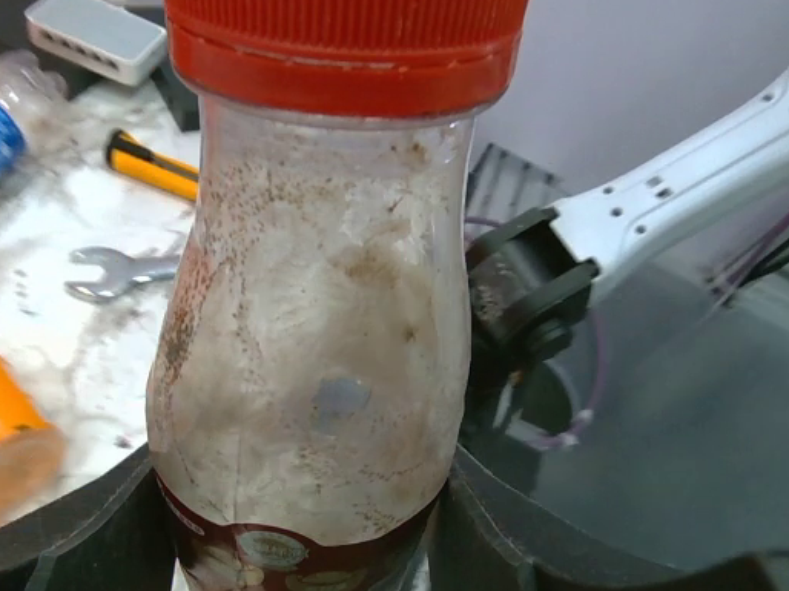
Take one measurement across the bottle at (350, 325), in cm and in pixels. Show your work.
True span ≈ 4.7 cm
Opposite edges: (164, 316), (469, 331)
Span in the image = √((469 - 164)² + (331 - 316)²) = 305 px
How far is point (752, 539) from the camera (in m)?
0.501
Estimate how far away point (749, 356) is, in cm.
62.4
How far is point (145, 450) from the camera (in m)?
0.127
